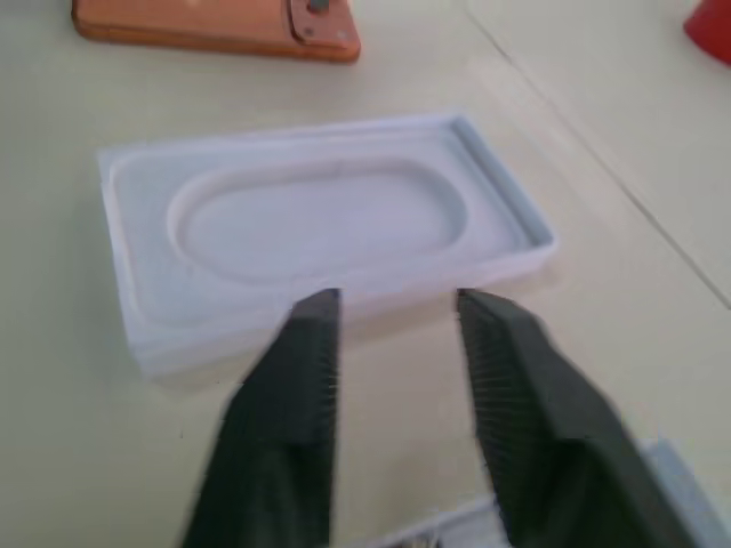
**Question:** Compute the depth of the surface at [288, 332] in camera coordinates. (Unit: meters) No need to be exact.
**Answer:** 0.07 m from the camera.

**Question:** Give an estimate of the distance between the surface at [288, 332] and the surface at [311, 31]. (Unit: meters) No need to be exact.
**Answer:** Roughly 0.26 m.

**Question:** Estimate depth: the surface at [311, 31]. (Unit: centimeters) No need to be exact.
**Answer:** The depth is 28 cm.

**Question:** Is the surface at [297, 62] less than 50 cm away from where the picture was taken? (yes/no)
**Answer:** Yes.

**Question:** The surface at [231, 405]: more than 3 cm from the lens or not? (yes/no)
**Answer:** Yes.

